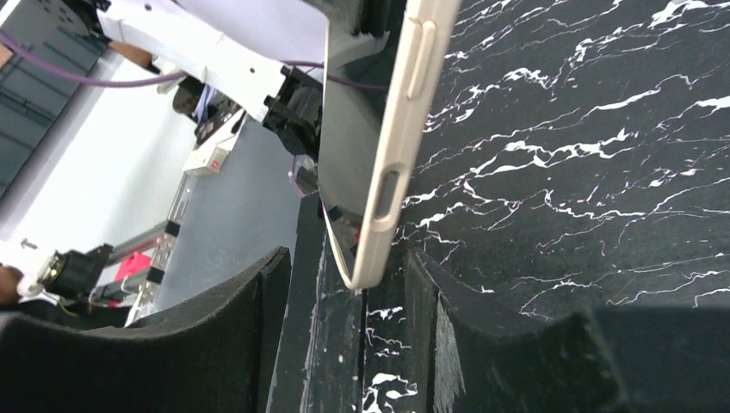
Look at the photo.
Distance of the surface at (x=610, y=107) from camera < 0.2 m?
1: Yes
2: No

2: No

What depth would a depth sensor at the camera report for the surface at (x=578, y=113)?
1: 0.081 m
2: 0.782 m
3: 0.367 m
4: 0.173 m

3: 0.367 m

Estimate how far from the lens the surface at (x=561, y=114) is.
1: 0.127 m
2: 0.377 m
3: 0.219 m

2: 0.377 m

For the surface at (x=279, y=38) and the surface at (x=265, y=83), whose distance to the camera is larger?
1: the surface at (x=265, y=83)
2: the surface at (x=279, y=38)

2: the surface at (x=279, y=38)

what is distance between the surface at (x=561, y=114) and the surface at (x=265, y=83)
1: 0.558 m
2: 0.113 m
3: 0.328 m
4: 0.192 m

3: 0.328 m

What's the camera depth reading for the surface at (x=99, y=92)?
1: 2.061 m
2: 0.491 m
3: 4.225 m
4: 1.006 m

1: 2.061 m

